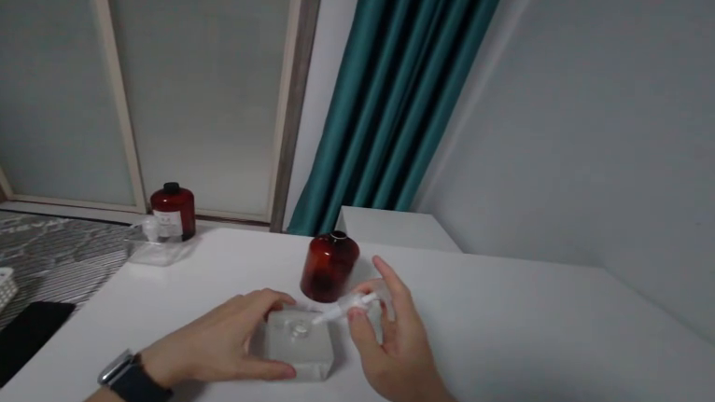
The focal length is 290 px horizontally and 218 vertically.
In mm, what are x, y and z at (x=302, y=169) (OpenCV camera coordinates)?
(-259, -191, 1333)

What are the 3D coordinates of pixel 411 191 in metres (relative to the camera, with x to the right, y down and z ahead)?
(0.229, -0.061, 1.413)

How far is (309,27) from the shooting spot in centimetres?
95.3

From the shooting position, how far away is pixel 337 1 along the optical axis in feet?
2.980

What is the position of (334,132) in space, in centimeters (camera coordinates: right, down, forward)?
(-9.6, -36.4, 115.3)

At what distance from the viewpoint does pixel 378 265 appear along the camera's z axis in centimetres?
29.2

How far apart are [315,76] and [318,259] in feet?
3.264

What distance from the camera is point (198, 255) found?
0.503m

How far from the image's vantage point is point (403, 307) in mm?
286

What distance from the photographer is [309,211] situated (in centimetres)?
143.6

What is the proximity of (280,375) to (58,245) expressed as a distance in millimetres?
799

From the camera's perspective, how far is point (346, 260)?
44.5 cm

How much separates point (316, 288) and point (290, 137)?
3.274 feet

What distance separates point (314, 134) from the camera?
119.9 centimetres

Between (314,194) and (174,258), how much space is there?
92.0cm

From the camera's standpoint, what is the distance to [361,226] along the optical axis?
1.265 m

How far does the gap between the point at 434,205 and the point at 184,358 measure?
1346mm

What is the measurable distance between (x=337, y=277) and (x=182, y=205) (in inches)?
12.26
